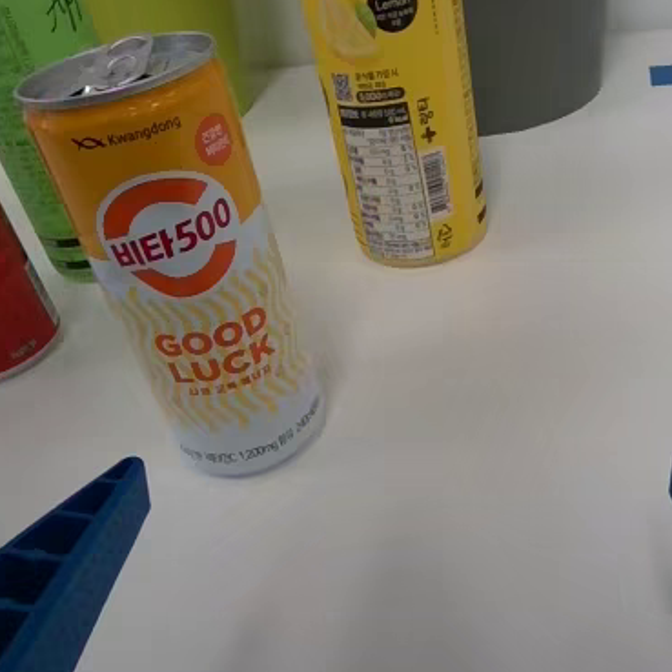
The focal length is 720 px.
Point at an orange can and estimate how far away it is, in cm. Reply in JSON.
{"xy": [157, 172], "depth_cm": 17.5}
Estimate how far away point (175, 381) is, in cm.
21.2
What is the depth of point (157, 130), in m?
0.171
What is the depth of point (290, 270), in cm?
34.2
